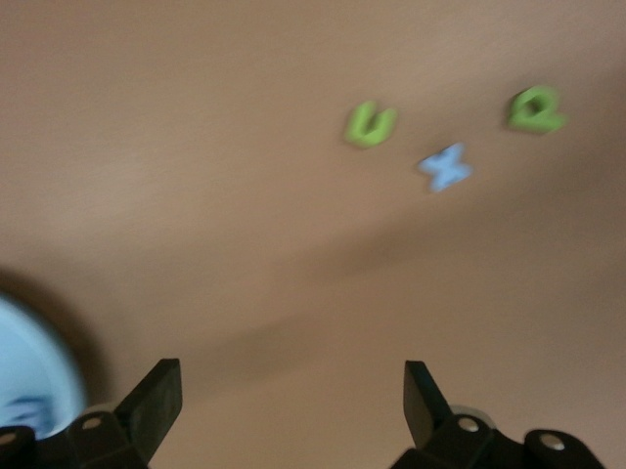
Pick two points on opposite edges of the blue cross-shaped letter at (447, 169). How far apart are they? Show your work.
True size ~ 2.2 cm
Edges: (439, 153), (454, 183)
Size in the image = sqrt((454 - 439)**2 + (183 - 153)**2) = 34 px
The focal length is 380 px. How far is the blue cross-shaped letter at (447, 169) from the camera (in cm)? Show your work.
Depth = focal length * true size / size in the image = 380 * 2.2 / 34 = 24.6 cm
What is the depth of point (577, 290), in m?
0.278
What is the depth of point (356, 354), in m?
0.288
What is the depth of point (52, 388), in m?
0.286
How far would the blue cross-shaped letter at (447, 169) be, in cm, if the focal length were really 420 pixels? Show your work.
Depth = focal length * true size / size in the image = 420 * 2.2 / 34 = 27.2 cm
